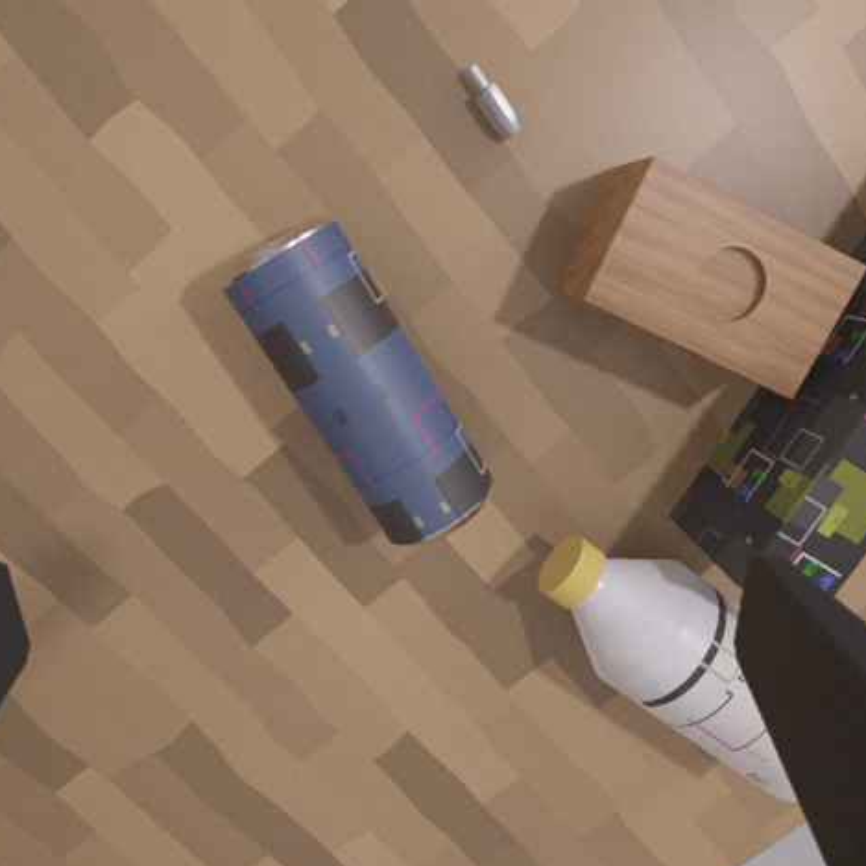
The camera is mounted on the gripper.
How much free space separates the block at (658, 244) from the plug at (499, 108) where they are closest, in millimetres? Around 43 millimetres.
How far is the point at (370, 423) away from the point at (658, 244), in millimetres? Around 128 millimetres.
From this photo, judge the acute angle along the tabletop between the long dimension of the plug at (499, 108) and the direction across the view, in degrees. Around 53°.
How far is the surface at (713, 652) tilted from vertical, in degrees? Around 66°.
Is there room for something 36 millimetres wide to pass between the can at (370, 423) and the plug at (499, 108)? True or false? True.
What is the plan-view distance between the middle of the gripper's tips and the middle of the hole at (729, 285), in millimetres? Around 136 millimetres.
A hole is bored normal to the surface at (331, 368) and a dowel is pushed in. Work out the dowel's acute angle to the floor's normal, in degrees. Around 7°.
